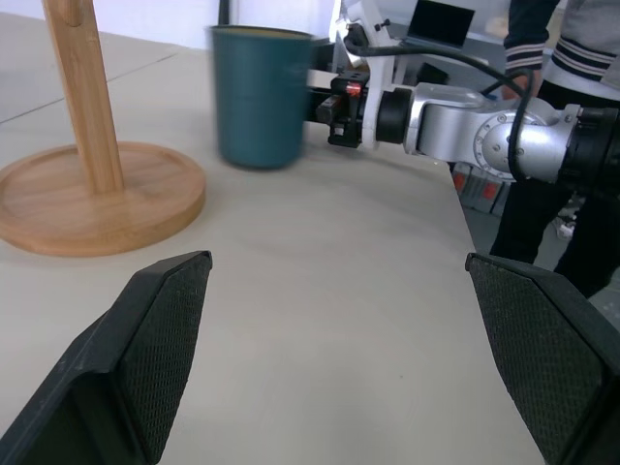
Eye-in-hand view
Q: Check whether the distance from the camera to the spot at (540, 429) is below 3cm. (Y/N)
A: N
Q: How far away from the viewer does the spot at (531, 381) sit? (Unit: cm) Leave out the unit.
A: 7.4
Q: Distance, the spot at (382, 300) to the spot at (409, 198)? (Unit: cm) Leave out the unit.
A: 13.3
